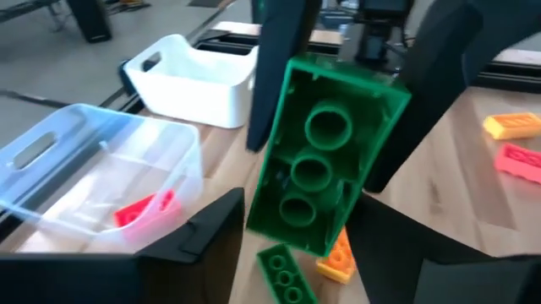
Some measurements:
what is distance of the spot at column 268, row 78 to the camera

I'd estimate 8.3 cm.

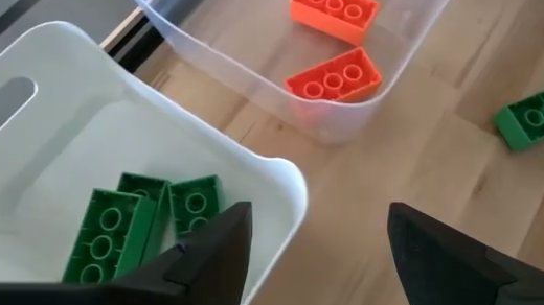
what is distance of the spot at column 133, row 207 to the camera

I'd estimate 20.8 cm.

